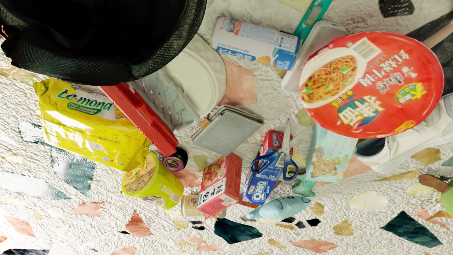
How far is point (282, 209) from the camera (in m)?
0.776
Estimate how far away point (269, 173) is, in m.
0.704
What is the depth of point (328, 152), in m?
0.635
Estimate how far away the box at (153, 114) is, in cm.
54.7
